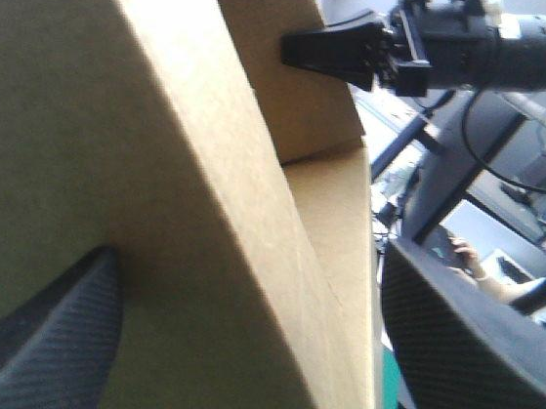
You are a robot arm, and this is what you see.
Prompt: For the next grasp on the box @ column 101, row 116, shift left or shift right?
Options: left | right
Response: left

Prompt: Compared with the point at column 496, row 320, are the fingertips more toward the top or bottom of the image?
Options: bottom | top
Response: top

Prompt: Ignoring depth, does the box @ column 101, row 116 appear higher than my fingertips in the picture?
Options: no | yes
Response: yes

